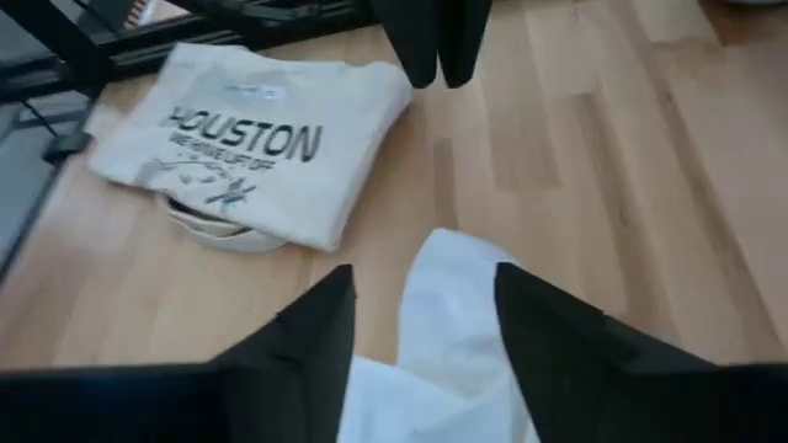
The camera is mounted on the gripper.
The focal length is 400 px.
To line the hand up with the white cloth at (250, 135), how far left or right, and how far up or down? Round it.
The move is 14 centimeters left and 0 centimeters up.
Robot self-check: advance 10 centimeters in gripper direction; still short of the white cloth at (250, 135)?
Yes
